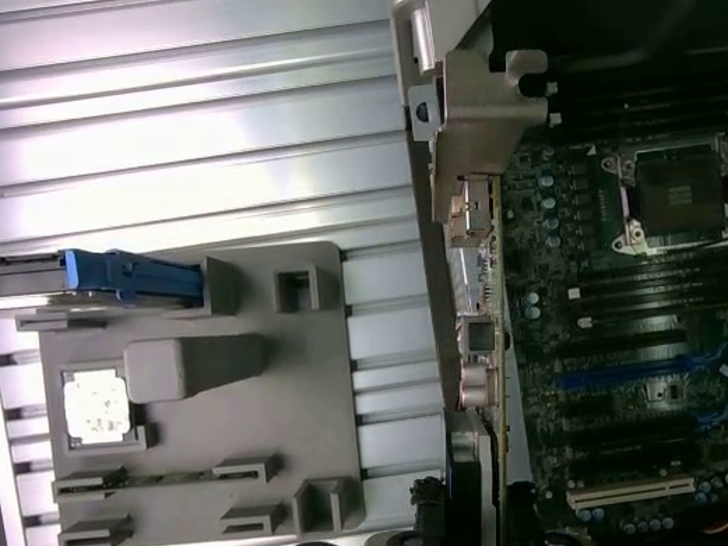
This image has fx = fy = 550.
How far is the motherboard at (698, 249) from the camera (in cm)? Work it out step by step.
Real size ≈ 29.6 cm
Endpoints: (692, 77), (708, 505)
Apparent size = sqrt((708 - 692)^2 + (505 - 77)^2) = 428 px
Depth = focal length * real size / apparent size = 550 * 29.6 / 428 = 38.0 cm
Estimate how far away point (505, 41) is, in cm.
32.4
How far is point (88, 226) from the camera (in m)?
0.392
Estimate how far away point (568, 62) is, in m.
0.362
